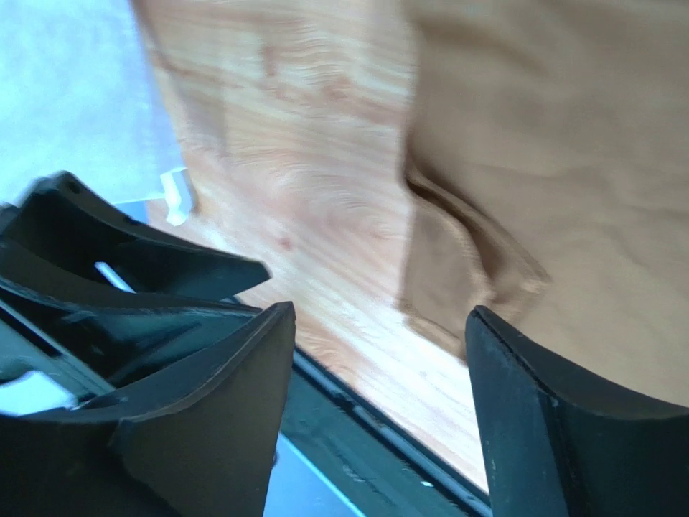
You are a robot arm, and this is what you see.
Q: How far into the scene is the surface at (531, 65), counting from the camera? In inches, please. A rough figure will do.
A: 9 in.
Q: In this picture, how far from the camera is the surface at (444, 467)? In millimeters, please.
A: 394 mm.
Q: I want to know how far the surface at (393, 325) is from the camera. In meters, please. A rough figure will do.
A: 0.38 m.
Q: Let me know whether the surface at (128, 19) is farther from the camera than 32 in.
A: No.
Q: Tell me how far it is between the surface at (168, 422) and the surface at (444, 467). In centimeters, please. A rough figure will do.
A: 38 cm.
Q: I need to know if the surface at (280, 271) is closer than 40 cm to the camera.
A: No.
